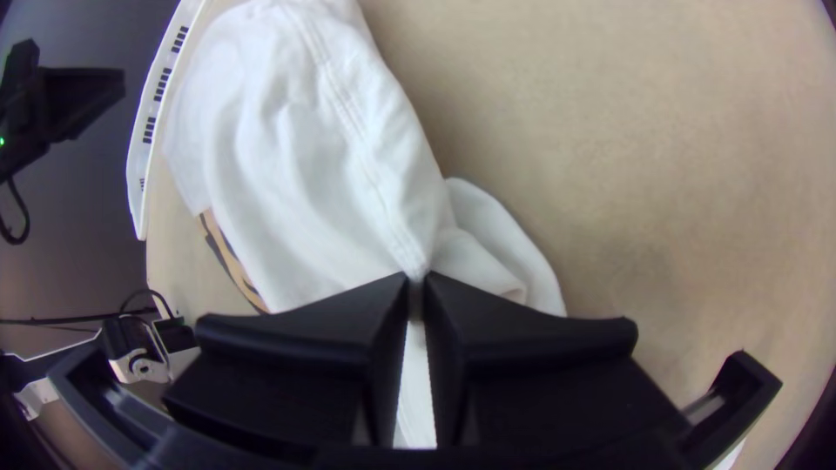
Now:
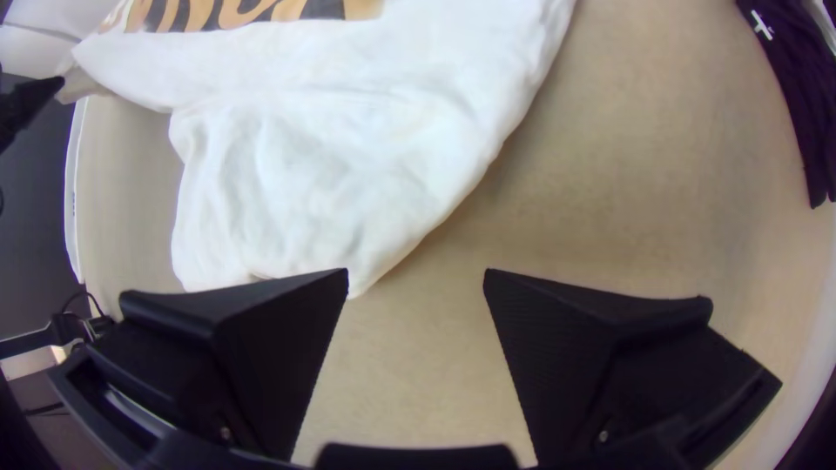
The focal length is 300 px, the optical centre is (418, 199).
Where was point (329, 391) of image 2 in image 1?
out of view
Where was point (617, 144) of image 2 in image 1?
out of view
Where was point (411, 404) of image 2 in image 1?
out of view
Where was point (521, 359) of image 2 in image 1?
on the gripper
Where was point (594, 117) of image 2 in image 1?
out of view
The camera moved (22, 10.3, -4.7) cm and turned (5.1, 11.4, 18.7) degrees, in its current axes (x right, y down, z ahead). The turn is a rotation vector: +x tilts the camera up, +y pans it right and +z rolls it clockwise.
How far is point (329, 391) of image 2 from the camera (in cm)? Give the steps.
Same point in image 1: out of view, so can't triangulate
Depth by eye ~ 15.9 cm
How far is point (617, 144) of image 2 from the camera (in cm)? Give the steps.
Same point in image 1: out of view, so can't triangulate
Depth by eye ~ 12.2 cm
